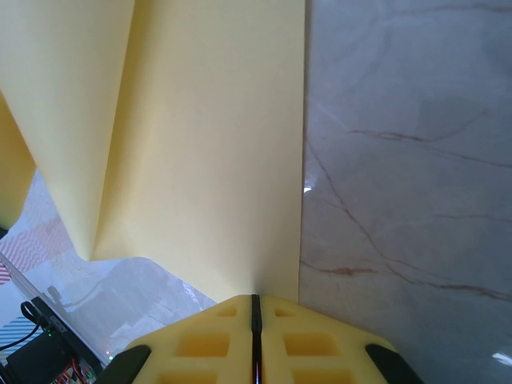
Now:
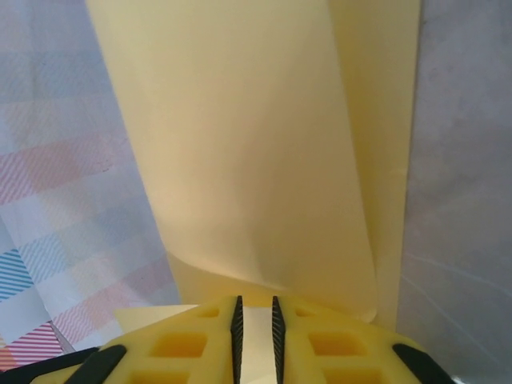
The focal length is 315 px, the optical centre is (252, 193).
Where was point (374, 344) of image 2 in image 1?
on the gripper
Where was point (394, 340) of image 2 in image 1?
on the gripper
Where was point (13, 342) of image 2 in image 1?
out of view
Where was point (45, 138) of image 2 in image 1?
out of view
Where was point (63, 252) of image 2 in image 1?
out of view
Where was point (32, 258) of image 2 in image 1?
out of view
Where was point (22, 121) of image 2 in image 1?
out of view
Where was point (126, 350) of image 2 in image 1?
on the gripper
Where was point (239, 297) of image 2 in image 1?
on the gripper
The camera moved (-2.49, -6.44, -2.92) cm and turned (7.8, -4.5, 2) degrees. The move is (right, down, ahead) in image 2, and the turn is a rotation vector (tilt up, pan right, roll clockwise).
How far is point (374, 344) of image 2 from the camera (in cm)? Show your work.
In image 1: it moves with the camera, so can't triangulate
Estimated depth ≈ 6.2 cm
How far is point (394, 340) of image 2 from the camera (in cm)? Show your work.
In image 1: it moves with the camera, so can't triangulate
Estimated depth ≈ 6.3 cm
